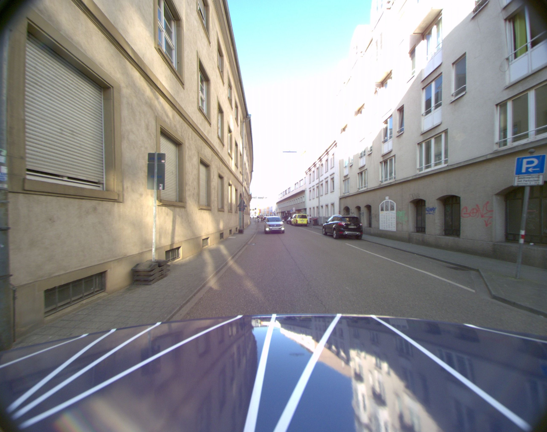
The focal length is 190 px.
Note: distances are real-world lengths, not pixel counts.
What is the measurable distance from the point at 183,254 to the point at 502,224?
10878 mm

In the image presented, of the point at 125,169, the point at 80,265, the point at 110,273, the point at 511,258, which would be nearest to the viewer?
the point at 80,265

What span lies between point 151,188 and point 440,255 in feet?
34.0

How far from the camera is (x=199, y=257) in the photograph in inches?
300

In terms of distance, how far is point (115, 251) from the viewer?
3.86 m

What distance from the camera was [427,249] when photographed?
9097 millimetres

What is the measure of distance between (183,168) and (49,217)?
4419 mm

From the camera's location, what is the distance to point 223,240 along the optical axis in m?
12.2

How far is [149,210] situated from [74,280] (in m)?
2.19

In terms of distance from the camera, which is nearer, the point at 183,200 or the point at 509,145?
the point at 183,200

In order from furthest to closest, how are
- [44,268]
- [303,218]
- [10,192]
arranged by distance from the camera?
[303,218], [44,268], [10,192]

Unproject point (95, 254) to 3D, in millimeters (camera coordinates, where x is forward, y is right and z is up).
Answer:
(3418, -3187, -643)

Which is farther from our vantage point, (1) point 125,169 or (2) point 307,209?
(2) point 307,209

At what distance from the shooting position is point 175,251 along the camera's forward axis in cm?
612

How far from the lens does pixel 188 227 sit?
714 centimetres

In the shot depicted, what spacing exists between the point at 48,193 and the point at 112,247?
1.31 meters

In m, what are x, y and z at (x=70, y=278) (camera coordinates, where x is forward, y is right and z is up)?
(2.99, -3.18, -0.93)

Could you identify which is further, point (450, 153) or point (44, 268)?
point (450, 153)

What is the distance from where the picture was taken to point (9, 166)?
90.6 inches

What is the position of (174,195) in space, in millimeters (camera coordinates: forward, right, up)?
(6536, -3391, 788)

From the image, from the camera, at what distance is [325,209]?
85.6 ft

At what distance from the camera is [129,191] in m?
4.21

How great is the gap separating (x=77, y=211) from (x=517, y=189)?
8932mm
